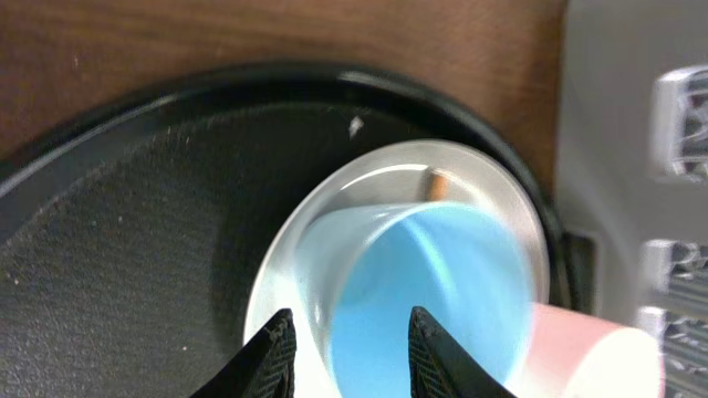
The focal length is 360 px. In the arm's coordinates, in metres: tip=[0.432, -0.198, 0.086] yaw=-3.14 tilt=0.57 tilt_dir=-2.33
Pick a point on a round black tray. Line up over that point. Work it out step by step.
Round black tray: at (151, 195)
Going straight down, the gripper lands at: (279, 260)
Offset right in the picture ≈ -0.055 m
Offset up in the picture ≈ 0.031 m
Picture right, in the arm's axes = (cos(yaw), sin(yaw)) = (cos(-3.14), sin(-3.14)) = (-1.000, -0.002)
Picture up, in the arm's axes = (-sin(yaw), cos(yaw)) = (0.002, -1.000)
Move = offset right · picture right + offset up · picture up = -0.055 · (-1.000, -0.002) + 0.031 · (0.002, -1.000) = (0.055, -0.031) m
New position = tip + move = (0.432, -0.198) + (0.055, -0.031) = (0.487, -0.229) m
Distance to move = √(0.055² + (-0.031)²) = 0.063 m
Already lined up (within 0.02 m)? 0.063 ≥ 0.02, so no
